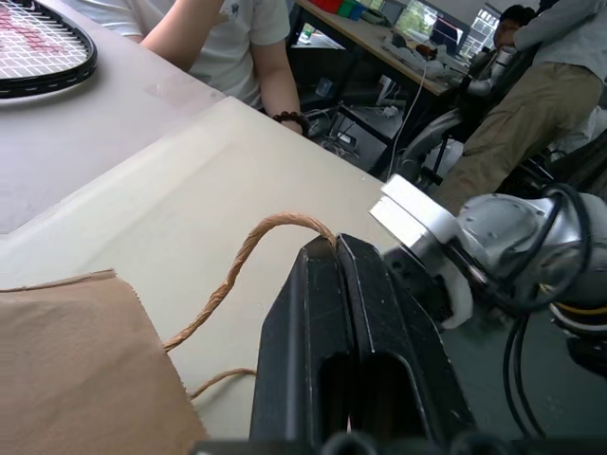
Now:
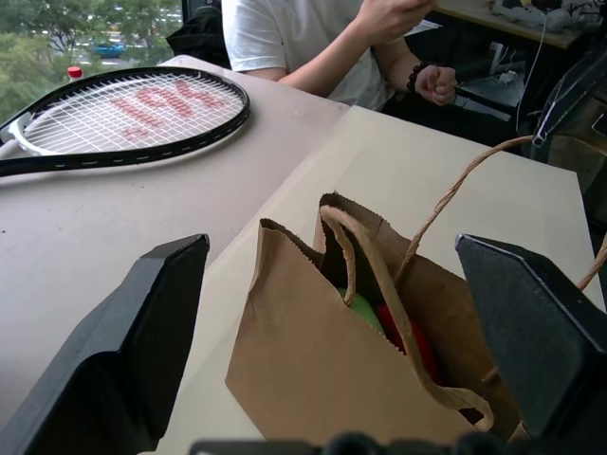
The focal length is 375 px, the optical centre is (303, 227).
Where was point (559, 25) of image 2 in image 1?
[434, 74]
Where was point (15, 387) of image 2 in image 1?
out of view
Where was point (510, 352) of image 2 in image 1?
on the gripper
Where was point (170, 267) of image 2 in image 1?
on the gripper
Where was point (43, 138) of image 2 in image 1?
out of view
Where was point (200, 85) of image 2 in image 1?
[30, 20]
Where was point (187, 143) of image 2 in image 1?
out of view
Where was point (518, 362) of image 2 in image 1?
on the gripper
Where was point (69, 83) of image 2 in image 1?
out of view
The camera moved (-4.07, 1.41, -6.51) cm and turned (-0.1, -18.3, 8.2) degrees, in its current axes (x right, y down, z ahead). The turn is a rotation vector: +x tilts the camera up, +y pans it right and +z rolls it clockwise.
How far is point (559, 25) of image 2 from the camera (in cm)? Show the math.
In image 1: (434, 74)
Lens distortion: small
Corrected for the turn = (434, 74) rotated by (0.1, 18.3, -8.2) degrees = (561, 16)
Disparity in y = 16 - 25 = -9 px, too small to triangulate
Estimated depth ≈ 119.4 cm
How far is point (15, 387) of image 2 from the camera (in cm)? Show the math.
In image 1: out of view, so can't triangulate
Estimated depth ≈ 24.9 cm
